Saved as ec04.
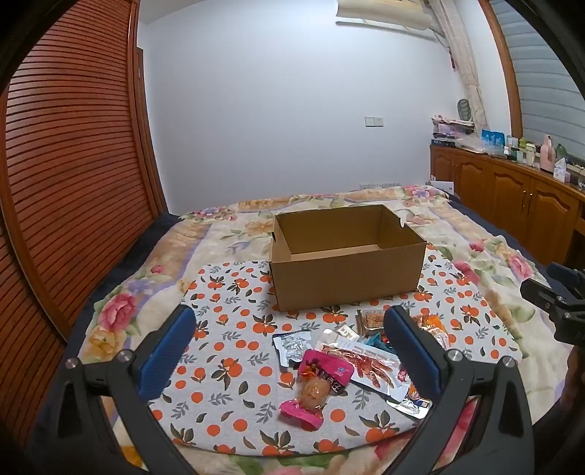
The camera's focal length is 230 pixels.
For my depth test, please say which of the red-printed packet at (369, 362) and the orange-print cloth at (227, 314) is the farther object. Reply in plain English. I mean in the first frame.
I think the orange-print cloth.
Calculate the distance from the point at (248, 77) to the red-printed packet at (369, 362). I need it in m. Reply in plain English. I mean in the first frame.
About 1.992 m apart.
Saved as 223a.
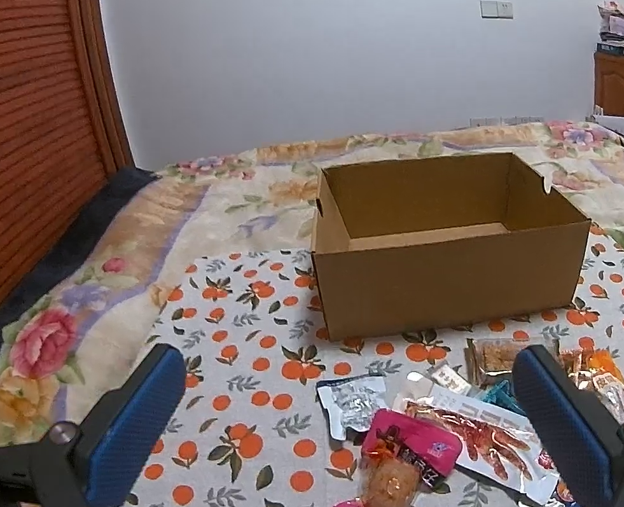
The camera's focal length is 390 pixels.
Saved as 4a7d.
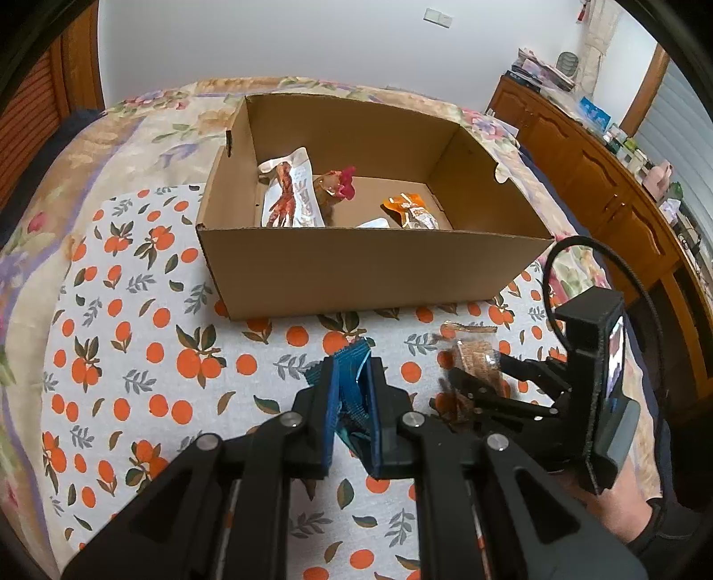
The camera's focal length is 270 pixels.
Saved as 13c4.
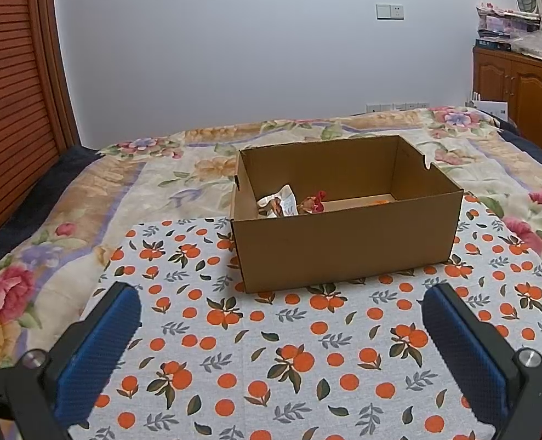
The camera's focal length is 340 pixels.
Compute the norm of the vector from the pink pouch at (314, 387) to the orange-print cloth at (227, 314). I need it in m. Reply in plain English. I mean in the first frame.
Close to 0.261 m.
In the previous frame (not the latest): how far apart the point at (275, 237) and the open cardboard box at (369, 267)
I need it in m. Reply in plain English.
Close to 0.075 m.
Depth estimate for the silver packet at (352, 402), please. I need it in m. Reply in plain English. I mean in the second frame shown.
Around 0.347 m.
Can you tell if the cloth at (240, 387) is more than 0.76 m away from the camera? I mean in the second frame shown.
no
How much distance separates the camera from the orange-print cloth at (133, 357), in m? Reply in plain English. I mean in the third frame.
0.191 m.
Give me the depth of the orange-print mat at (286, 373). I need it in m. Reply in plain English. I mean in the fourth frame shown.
Roughly 0.348 m from the viewpoint.
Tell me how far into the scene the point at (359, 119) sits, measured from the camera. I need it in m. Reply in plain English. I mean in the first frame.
The camera is 1.652 m from the point at (359, 119).
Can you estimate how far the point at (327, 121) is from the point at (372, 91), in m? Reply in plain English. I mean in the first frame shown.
0.517 m or so.
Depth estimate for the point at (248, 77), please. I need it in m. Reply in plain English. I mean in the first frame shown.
1.464 m from the camera.
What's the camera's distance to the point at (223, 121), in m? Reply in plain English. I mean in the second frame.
Approximately 1.879 m.
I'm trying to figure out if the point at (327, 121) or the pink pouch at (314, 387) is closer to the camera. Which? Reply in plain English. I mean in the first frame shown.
That would be the pink pouch at (314, 387).
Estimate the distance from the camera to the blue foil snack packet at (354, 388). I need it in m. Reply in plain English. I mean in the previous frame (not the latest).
Its depth is about 0.115 m.
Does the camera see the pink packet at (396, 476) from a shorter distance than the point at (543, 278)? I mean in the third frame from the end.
yes
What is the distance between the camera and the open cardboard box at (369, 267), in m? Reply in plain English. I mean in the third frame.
It's 0.198 m away.
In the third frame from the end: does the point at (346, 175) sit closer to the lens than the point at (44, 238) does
yes
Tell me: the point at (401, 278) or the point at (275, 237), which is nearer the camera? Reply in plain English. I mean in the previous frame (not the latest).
The point at (275, 237).
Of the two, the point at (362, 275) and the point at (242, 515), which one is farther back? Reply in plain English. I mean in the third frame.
The farther one is the point at (362, 275).
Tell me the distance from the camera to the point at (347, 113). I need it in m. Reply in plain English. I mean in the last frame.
Depth: 1.918 m.
